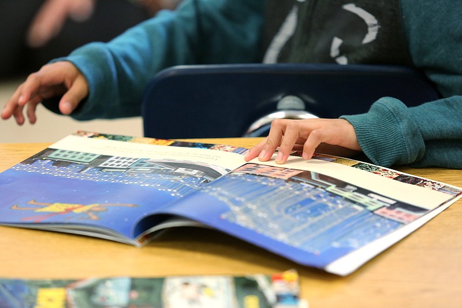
Q: Let me check the distance from the chair backrest at pixel (264, 93) to point (454, 23). No need to be exact.
A: Roughly 256mm.
Q: How much distance separates the camera from the chair backrest? No need to be exact.
A: Roughly 1032mm.
Q: ok so point (337, 89) and point (414, 245), which one is further away from the camera in this shot
A: Point (337, 89).
Q: Find the depth of point (450, 74). No need to be exact.
A: Roughly 969mm.
